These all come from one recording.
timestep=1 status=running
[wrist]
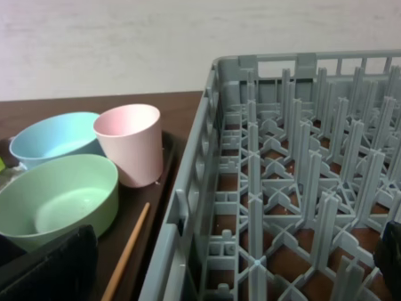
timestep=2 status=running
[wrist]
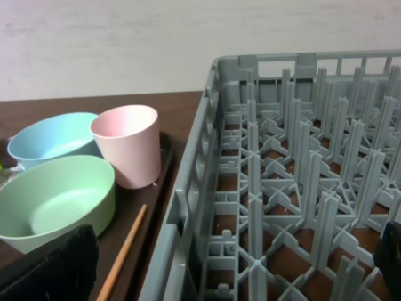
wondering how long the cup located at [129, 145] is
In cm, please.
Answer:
Approx. 10.0 cm
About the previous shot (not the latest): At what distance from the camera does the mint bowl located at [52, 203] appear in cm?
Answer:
Approx. 33.0 cm
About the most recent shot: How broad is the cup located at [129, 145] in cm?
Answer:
Approx. 6.4 cm
